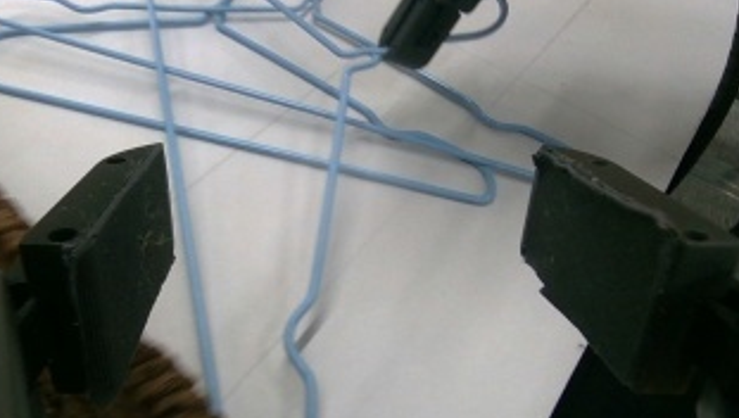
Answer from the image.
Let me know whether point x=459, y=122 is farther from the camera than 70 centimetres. nope
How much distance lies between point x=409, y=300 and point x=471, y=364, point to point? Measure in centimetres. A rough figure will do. Around 4 centimetres.
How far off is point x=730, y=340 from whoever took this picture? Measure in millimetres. Approximately 75 millimetres.
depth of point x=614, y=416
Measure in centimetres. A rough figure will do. Its depth is about 22 centimetres.
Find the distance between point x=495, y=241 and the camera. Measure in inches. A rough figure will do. Roughly 11 inches.
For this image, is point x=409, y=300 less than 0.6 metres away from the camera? yep
